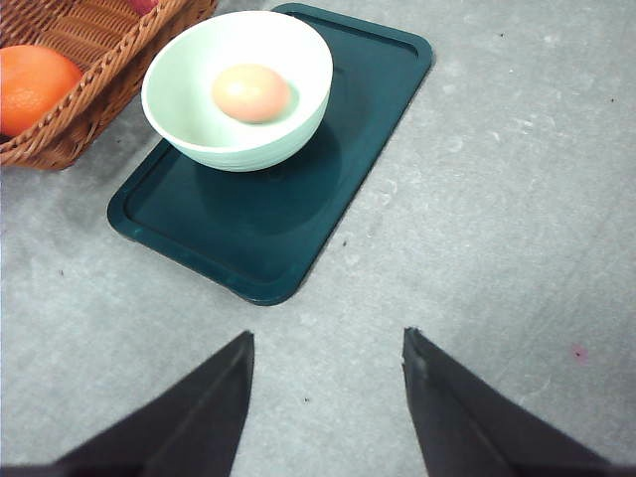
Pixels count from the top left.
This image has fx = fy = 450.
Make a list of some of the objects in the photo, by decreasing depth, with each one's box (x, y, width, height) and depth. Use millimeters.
- brown wicker basket: [0, 0, 218, 169], 422 mm
- brown egg: [212, 64, 78, 59], 328 mm
- light green bowl: [141, 11, 192, 161], 326 mm
- orange fruit: [0, 45, 82, 91], 325 mm
- dark green tray: [107, 4, 325, 301], 320 mm

